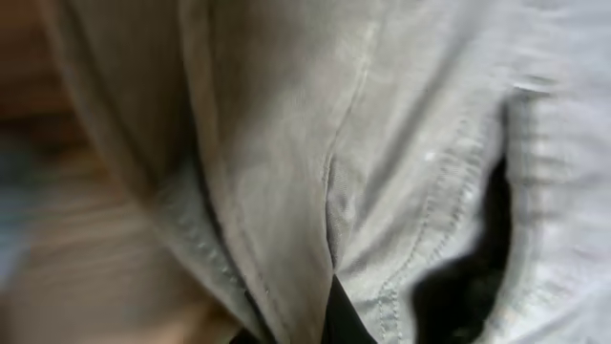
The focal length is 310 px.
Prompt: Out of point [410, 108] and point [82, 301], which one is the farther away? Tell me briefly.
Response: Point [410, 108], it's more distant.

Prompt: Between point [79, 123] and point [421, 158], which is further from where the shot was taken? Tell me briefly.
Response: I think point [421, 158].

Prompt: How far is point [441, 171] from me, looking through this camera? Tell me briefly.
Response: It's roughly 125 millimeters from the lens.

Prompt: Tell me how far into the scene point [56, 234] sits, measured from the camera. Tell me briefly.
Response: 80 millimeters.

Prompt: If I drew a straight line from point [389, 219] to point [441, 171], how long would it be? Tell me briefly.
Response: About 30 millimeters, straight-line.

